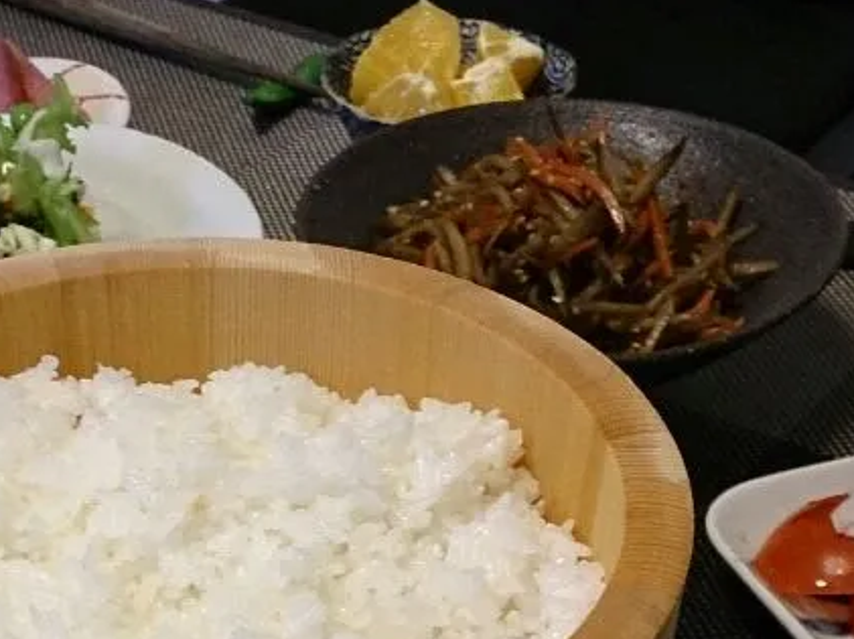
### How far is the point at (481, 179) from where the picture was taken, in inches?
29.2 inches

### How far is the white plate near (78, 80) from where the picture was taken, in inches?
33.1 inches

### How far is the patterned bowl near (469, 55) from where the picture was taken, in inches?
33.1 inches

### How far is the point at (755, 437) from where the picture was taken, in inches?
27.5 inches

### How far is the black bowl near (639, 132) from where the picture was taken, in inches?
30.0 inches

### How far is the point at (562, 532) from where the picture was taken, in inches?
20.7 inches

